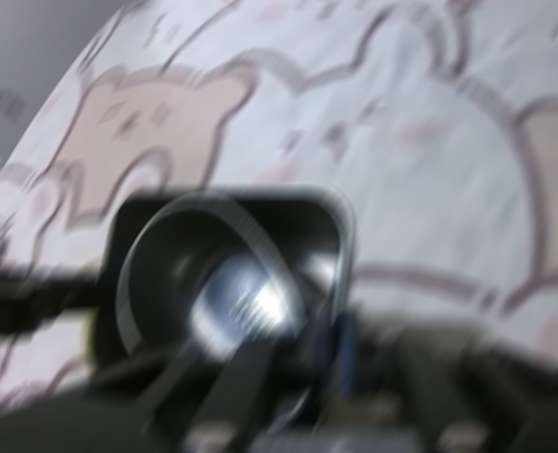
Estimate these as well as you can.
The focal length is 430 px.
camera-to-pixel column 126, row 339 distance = 20.3 cm.
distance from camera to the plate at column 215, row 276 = 20.6 cm.
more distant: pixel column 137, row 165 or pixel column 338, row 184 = Pixel column 137, row 165.
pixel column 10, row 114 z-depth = 90.9 cm.
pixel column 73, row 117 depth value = 62.3 cm.
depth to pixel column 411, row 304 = 31.6 cm.
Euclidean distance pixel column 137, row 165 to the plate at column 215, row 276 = 34.3 cm.
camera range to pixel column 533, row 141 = 34.0 cm.
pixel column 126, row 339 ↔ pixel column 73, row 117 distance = 54.5 cm.
